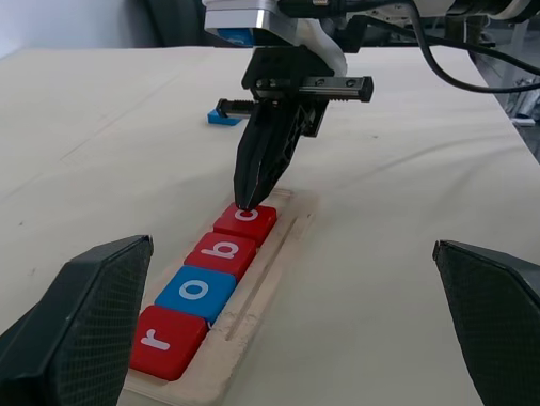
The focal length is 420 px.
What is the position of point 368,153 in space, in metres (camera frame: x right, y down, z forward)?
(0.086, -0.043, 0.372)

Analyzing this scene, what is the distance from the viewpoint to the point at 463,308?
0.090 meters

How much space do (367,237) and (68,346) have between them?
0.225 meters

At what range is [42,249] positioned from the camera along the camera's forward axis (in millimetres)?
272

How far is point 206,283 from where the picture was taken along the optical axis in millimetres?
214

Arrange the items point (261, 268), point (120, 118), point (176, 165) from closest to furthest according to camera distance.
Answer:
point (261, 268) < point (176, 165) < point (120, 118)

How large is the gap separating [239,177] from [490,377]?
8.07 inches

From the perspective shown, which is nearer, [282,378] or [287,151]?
[282,378]

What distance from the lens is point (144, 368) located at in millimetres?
174

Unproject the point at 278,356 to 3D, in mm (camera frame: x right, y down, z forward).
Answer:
(4, 71, 190)

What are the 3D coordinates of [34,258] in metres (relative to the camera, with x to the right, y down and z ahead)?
(-0.151, 0.035, 0.265)

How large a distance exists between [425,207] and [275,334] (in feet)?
0.495

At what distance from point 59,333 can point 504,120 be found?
45.6 centimetres

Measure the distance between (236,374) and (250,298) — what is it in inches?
1.68

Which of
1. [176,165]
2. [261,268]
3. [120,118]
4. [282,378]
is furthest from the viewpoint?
[120,118]

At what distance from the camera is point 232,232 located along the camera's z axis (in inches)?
9.90

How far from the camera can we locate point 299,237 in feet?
0.872

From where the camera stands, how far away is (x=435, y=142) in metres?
0.383

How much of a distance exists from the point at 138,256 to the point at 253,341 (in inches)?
4.76

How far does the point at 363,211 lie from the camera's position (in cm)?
29.0

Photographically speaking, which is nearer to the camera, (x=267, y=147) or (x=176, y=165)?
(x=267, y=147)

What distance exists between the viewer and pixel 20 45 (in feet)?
2.703
